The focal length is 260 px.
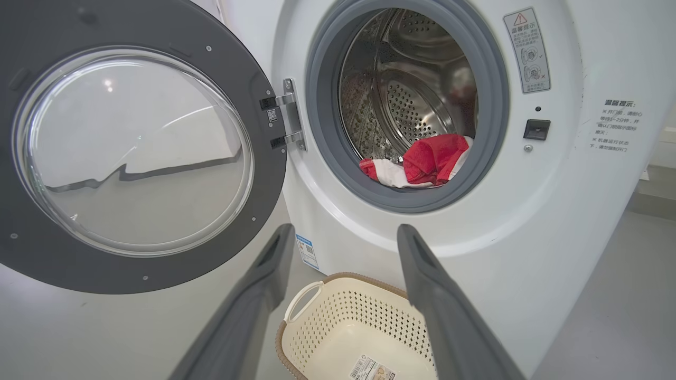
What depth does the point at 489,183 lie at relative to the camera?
13.68 inches

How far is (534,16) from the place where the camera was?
24.0 centimetres

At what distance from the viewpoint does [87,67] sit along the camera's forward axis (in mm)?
318

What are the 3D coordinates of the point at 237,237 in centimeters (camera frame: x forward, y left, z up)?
(53.1, 20.2, -5.5)

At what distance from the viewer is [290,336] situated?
0.507 m

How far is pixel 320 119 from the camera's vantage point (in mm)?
500

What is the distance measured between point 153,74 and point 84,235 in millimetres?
258

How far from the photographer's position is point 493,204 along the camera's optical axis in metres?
0.356

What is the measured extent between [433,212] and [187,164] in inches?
16.41

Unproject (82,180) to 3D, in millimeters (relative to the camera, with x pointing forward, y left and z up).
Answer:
(353, 354, 42)

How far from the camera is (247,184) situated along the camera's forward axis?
50.5cm

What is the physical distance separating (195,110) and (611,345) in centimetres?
92.0

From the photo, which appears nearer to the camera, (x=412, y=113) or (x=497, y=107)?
(x=497, y=107)

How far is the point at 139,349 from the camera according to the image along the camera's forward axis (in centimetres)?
65.4

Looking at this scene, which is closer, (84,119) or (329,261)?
(84,119)

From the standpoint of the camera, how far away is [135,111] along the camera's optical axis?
0.364 m

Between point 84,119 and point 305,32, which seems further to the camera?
point 305,32

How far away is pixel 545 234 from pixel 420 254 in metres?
0.321

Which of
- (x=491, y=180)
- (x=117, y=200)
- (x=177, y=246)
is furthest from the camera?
(x=177, y=246)

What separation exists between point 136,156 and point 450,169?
49.5 cm

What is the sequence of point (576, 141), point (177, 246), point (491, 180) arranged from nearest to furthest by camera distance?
point (576, 141)
point (491, 180)
point (177, 246)

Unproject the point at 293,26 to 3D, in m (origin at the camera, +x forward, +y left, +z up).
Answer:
(0.429, 0.071, 0.309)

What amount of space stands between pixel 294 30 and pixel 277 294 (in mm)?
482
